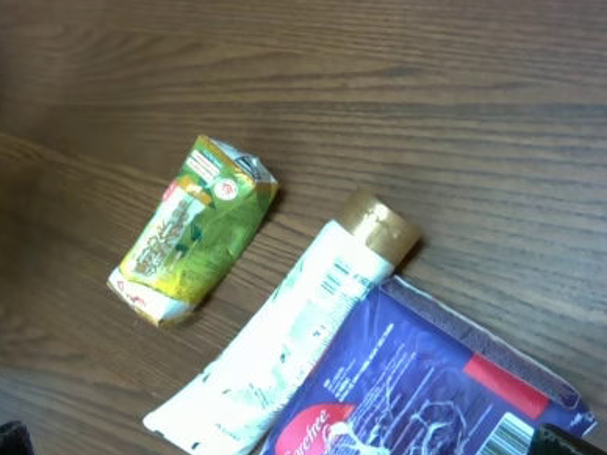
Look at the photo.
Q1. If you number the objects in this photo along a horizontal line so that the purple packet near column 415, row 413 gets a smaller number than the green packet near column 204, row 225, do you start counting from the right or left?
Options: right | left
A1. right

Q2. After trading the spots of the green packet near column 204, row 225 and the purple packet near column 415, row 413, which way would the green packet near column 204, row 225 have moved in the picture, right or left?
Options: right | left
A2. right

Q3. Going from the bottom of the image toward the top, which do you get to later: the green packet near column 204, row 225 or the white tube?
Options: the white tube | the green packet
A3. the green packet

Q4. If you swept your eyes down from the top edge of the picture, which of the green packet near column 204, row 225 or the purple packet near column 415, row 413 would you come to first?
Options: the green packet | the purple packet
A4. the green packet

